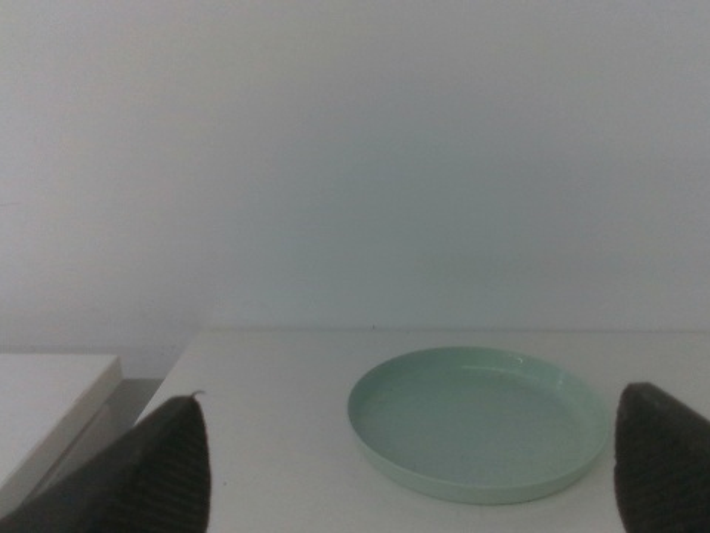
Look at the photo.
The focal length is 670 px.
**what depth is the point at 280,160 at
Tell me briefly.**
I'd say 24.3 inches.

**Range to the point at 59,71? Tell me briefly.**
Estimated at 23.8 inches.

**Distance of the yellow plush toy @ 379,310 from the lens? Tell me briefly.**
There isn't a yellow plush toy in this view.

**Estimate the camera's range to the mint green bowl @ 477,422. Tell me briefly.**
Roughly 19.5 inches from the viewpoint.

